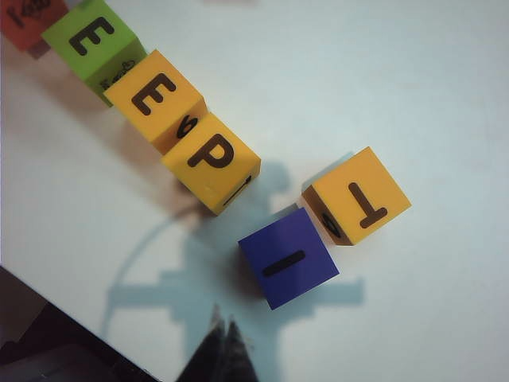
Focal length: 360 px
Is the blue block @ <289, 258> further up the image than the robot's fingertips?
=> Yes.
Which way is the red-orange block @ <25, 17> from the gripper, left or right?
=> It's left for the red-orange block @ <25, 17>.
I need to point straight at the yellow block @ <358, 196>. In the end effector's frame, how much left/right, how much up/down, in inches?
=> It's 2.9 in right and 2.1 in down.
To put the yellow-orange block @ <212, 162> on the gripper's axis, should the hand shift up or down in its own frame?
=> You'd move down.
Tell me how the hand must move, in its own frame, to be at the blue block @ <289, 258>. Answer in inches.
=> Move 1.0 in right, 3.3 in down and 4.7 in forward.
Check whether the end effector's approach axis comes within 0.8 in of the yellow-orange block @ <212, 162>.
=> No.
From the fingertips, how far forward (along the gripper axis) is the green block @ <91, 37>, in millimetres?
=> 215 mm from the fingertips.
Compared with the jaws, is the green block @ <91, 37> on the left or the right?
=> That's left.
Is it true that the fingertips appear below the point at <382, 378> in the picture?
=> No.
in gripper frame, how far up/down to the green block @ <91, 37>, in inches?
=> It's 1.5 in up.
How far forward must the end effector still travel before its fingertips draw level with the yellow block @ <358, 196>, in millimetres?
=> Close to 149 mm.
